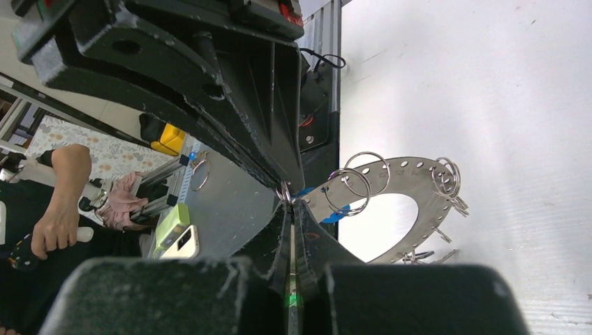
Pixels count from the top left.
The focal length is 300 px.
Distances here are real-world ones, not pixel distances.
dist pixel (172, 201) to pixel (42, 303) - 46.8 centimeters.
Euclidean pixel (21, 16)–pixel (17, 109) - 274.4 centimeters.
pixel (544, 228)–pixel (528, 235) distance - 1.4 centimeters.
distance from camera to pixel (172, 201) - 79.0 centimeters.
